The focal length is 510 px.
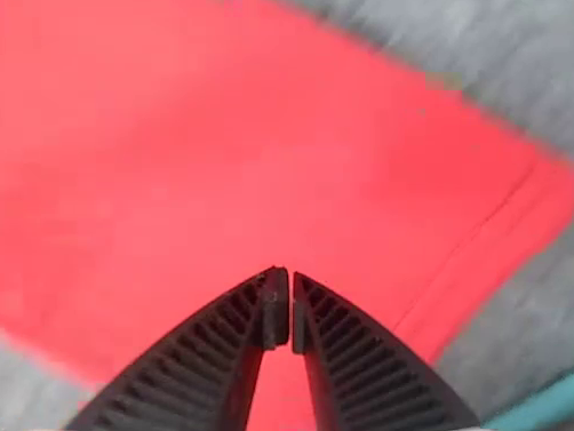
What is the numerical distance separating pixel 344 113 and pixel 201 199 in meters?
0.055

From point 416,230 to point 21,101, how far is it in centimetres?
12.9

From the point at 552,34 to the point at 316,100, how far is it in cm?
6.8

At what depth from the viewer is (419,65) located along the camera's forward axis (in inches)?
5.67

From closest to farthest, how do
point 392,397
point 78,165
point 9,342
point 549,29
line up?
point 392,397
point 549,29
point 78,165
point 9,342

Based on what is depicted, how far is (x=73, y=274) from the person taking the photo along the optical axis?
19.1cm

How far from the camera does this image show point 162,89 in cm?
15.4

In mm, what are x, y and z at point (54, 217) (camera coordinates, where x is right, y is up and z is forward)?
(-77, -1, 180)

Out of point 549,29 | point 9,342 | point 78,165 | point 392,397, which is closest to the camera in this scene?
point 392,397

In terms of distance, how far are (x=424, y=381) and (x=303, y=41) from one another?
0.316ft

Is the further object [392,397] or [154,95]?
[154,95]

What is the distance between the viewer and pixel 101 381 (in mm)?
217

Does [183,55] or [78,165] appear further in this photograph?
[78,165]

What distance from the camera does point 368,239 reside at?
17.2 cm

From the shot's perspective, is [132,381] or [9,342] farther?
[9,342]

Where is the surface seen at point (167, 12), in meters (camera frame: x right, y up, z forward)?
(-0.033, 0.056, 0.144)

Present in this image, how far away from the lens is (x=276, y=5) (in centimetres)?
14.0

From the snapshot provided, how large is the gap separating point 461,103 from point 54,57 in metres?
0.118

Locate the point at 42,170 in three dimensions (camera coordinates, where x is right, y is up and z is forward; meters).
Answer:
(-0.078, 0.014, 0.171)

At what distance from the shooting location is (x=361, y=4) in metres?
0.138

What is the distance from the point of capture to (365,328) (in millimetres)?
110

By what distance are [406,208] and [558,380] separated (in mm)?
97

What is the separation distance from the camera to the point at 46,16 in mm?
147
